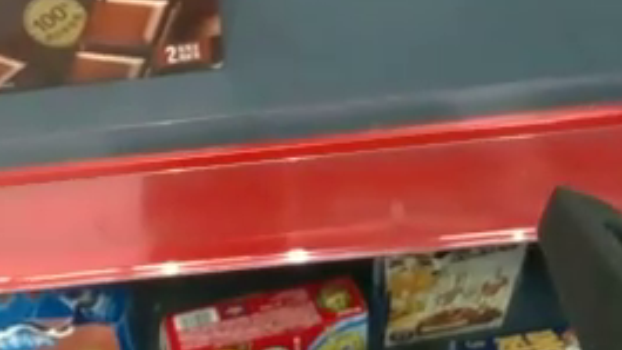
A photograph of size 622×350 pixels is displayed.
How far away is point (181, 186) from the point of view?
21.9 cm

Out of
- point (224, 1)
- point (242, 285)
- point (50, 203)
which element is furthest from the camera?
point (242, 285)

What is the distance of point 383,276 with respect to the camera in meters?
0.55

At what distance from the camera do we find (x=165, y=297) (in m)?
0.55

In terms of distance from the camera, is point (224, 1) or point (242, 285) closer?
point (224, 1)

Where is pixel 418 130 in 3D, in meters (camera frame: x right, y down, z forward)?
(0.030, -0.012, 0.230)

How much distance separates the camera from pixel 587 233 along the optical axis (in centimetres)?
11.9

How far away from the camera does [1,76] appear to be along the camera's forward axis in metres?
0.23

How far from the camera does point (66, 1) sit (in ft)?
0.70

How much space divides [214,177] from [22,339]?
344 millimetres

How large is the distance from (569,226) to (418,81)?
12.1 cm

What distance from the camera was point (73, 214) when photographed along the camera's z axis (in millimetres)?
218

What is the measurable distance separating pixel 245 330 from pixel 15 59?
318mm

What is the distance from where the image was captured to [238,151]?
0.22 metres

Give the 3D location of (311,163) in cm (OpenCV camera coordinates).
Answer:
(-0.1, -0.3, 22.4)

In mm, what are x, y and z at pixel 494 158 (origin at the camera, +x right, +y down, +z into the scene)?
(51, -4, 234)

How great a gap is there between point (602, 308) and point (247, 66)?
0.15 metres

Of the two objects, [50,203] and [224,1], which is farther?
[224,1]

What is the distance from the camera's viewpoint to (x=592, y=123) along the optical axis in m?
0.24

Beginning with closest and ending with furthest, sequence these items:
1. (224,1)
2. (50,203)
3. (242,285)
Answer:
(50,203) < (224,1) < (242,285)

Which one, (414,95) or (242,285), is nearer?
(414,95)

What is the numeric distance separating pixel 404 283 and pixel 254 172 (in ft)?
1.13
